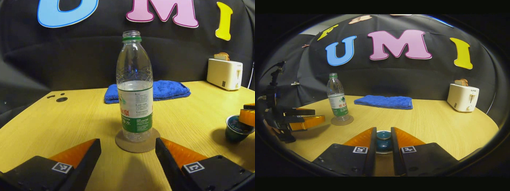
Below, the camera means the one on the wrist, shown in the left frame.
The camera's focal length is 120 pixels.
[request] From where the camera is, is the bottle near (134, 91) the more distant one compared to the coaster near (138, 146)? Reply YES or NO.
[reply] NO
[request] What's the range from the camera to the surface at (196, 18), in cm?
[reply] 19.0 cm
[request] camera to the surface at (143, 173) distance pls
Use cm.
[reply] 7.9 cm
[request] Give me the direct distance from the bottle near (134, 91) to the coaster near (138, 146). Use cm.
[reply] 6.9 cm
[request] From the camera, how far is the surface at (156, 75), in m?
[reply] 0.283 m
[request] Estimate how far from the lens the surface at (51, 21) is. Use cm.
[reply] 15.9 cm
